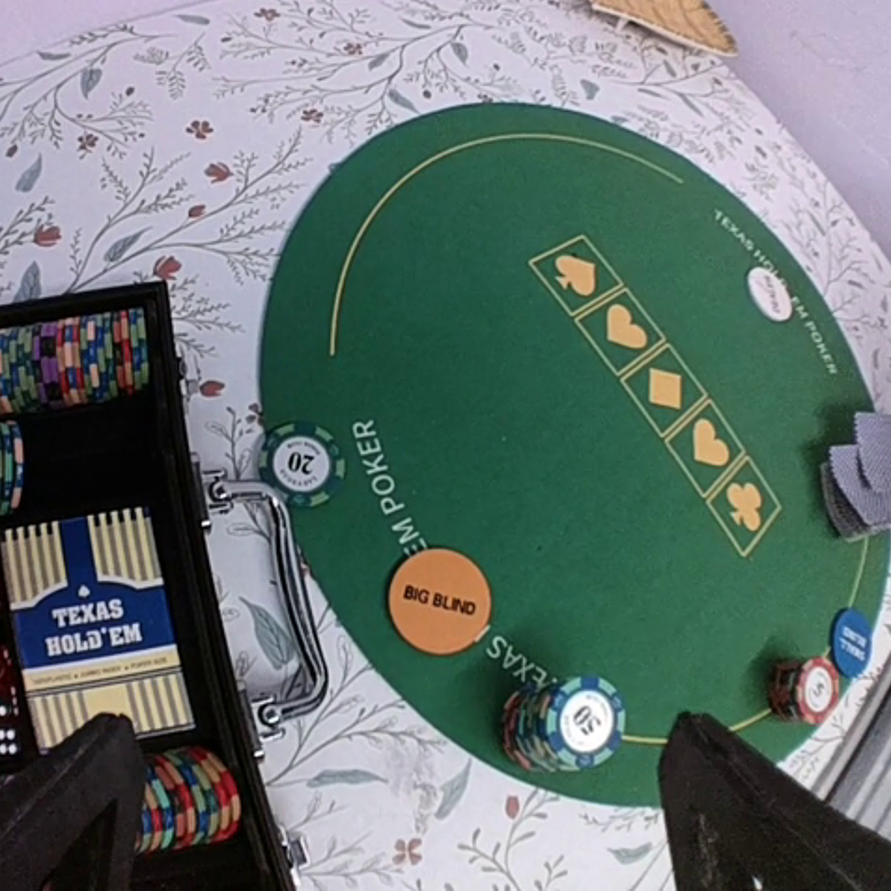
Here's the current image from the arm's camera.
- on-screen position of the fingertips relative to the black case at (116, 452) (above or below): below
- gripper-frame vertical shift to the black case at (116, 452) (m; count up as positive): -0.029
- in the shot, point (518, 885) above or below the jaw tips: below
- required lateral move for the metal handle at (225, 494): left
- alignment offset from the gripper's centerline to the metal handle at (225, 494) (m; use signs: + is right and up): -0.074, -0.046
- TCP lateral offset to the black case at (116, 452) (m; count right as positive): -0.122
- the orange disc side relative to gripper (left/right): right
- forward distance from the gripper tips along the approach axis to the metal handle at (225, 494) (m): 0.160
